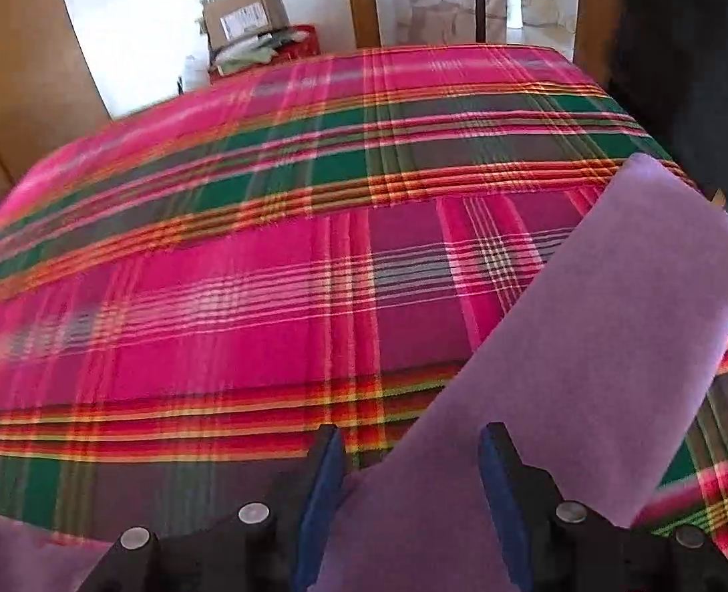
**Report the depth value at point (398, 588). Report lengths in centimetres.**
9.9cm

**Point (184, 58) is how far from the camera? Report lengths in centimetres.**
112.4cm

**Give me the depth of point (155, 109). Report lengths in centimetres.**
43.8cm

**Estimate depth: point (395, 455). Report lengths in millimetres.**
127mm

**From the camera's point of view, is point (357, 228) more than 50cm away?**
No

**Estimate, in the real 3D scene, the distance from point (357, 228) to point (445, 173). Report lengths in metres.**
0.068m

